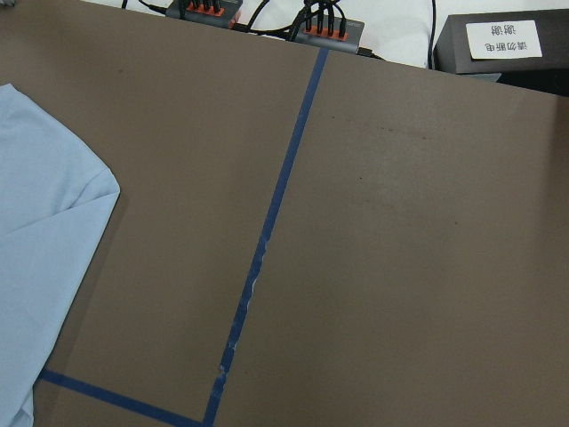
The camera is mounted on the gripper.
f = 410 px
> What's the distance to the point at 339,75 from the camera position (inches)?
18 inches
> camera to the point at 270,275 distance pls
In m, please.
0.40 meters
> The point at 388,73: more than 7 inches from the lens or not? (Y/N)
Y
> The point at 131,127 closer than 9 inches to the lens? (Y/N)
N
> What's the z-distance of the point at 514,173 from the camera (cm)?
41 centimeters
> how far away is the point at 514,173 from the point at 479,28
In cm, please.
20 centimeters
